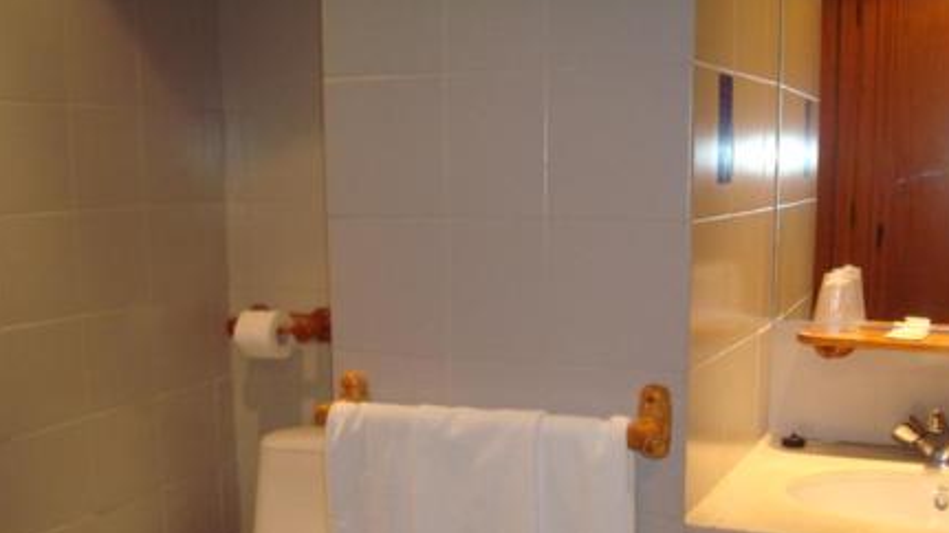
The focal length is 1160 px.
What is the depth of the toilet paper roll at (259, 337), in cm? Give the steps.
Opposite edges: (232, 339), (292, 339)
True span ≈ 14.4 cm
Span in the image = 292 − 232 = 60 px
Distance = focal length × true span / span in the image = 1160 × 14.4 / 60 = 278.4 cm
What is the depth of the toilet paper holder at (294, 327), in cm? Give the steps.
Opposite edges: (225, 322), (331, 325)
True span ≈ 26.0 cm
Span in the image = √((331 − 225)² + (325 − 322)²) = 106 px
Distance = focal length × true span / span in the image = 1160 × 26.0 / 106 = 284.5 cm
